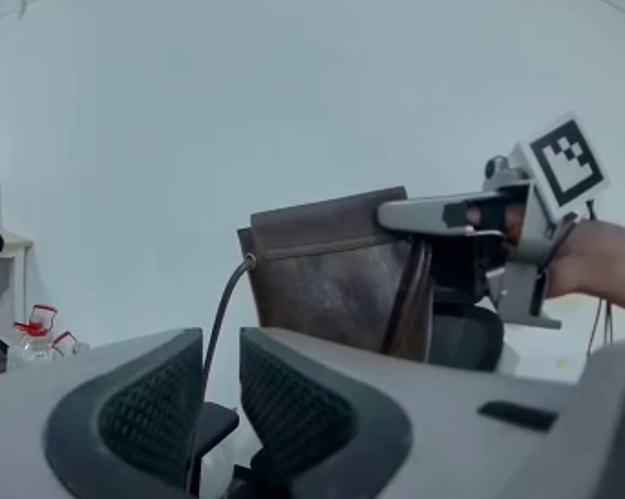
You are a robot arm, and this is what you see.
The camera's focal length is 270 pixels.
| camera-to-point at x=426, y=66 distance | 777 millimeters. |
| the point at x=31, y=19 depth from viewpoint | 629 millimeters. |
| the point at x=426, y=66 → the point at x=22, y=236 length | 1798 millimeters. |
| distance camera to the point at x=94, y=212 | 819 millimeters. |
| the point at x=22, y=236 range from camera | 827 millimeters. |
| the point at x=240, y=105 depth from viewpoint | 776 millimeters. |
